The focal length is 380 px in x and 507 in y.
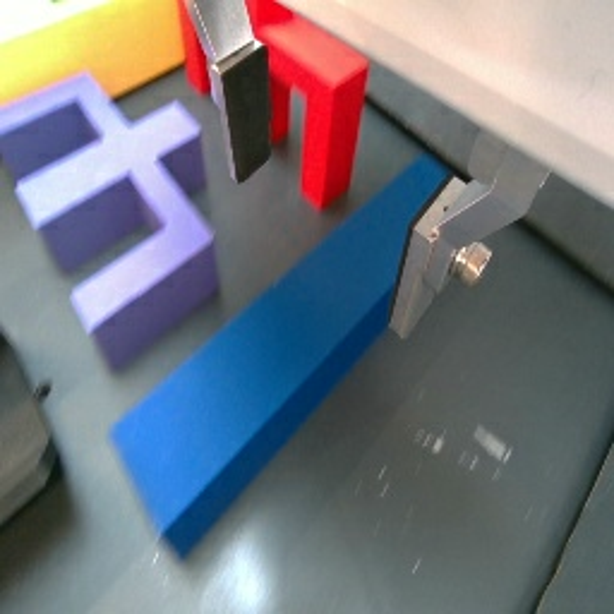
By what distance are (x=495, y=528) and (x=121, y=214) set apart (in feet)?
0.765

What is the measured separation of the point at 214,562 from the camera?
0.503 ft

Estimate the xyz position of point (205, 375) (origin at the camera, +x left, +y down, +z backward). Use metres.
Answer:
(0.038, 0.021, -0.151)

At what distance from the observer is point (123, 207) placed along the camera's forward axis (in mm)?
221

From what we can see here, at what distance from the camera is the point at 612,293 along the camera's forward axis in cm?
23.0

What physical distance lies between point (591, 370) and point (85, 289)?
0.266 meters

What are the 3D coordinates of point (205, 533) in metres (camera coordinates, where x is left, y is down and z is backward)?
(0.040, 0.072, -0.158)

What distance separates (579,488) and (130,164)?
0.266m

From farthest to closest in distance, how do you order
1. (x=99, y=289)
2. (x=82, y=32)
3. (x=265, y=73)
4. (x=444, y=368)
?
(x=82, y=32), (x=444, y=368), (x=99, y=289), (x=265, y=73)

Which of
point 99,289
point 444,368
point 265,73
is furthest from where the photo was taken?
point 444,368

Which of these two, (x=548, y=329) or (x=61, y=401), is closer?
(x=61, y=401)

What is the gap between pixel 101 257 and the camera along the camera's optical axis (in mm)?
222

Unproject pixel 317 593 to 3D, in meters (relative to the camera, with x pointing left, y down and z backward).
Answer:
(-0.007, 0.087, -0.150)

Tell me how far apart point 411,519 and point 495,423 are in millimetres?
61

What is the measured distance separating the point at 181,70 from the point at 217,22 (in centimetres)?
21.4

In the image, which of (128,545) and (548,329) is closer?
(128,545)

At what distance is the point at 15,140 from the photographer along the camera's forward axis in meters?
0.232

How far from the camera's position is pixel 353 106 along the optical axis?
0.219m

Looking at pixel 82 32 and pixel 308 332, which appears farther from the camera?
pixel 82 32

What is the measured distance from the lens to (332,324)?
0.542 ft

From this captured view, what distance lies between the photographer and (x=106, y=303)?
17.2 cm

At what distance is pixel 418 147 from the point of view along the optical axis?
0.946 feet

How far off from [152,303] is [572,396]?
8.73 inches
